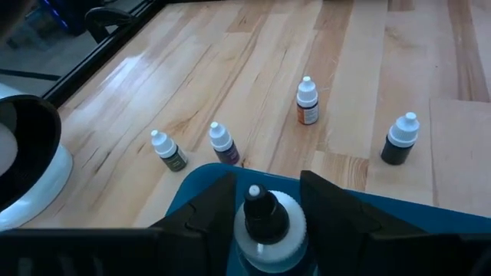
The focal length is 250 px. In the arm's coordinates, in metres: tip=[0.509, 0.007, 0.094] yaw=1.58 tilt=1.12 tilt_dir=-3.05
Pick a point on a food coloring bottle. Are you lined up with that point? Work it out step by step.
Food coloring bottle: pixel (224, 143)
Going straight down, the gripper lands at: (286, 255)
Offset right in the image ≈ -0.040 m
Offset up in the image ≈ 0.079 m
Image right, in the arm's axes = (cos(yaw), sin(yaw)) = (cos(1.58), sin(1.58)) = (-0.009, 1.000)
Image up, in the arm's axes = (-sin(yaw), cos(yaw)) = (-1.000, -0.009)
Move = offset right × image right + offset up × image up = -0.040 × (-0.009, 1.000) + 0.079 × (-1.000, -0.009) = (-0.079, -0.041) m
New position = tip + move = (0.509, 0.007) + (-0.079, -0.041) = (0.430, -0.034) m
Distance to move = √((-0.079)² + (-0.041)²) = 0.089 m
Lined up (within 0.02 m)? 0.089 ≥ 0.02, so no
